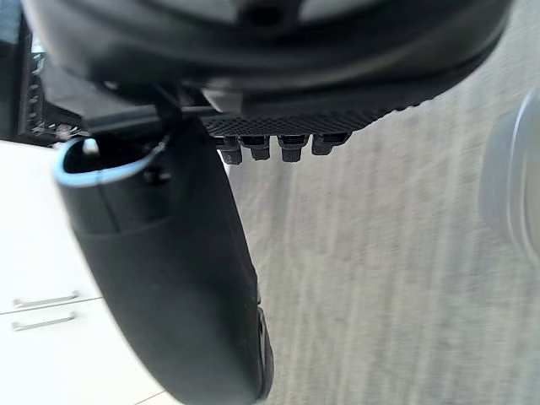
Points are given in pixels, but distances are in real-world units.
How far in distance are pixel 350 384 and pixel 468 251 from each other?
1.511ft

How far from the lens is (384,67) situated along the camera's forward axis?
0.166 ft

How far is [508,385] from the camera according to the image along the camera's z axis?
1.549 feet

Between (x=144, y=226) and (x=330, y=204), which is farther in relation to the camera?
(x=330, y=204)

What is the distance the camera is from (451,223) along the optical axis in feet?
1.816

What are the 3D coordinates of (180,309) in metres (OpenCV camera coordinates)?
(-0.022, 0.024, 0.059)

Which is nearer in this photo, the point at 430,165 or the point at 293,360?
the point at 430,165

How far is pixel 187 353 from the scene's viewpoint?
6.3cm

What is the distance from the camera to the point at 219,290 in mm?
63

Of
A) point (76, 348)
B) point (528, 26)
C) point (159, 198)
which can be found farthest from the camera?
point (76, 348)

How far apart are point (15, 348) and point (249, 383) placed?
0.888m

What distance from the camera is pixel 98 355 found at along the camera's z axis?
2.492ft

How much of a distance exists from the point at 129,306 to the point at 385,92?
0.243 feet

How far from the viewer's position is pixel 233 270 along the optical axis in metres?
0.067

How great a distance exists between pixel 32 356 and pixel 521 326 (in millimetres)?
1116

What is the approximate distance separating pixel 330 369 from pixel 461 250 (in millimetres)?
476

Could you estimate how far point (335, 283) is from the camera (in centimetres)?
72.7

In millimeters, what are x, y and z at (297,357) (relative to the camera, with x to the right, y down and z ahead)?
(74, 473, 797)

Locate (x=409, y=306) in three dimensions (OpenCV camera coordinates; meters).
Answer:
(0.320, 0.237, 0.600)

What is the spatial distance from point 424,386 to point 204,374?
0.714m

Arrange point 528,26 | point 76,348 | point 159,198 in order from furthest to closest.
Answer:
point 76,348 > point 528,26 > point 159,198

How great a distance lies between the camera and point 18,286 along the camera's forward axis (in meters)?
0.615

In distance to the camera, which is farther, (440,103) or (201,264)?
(440,103)
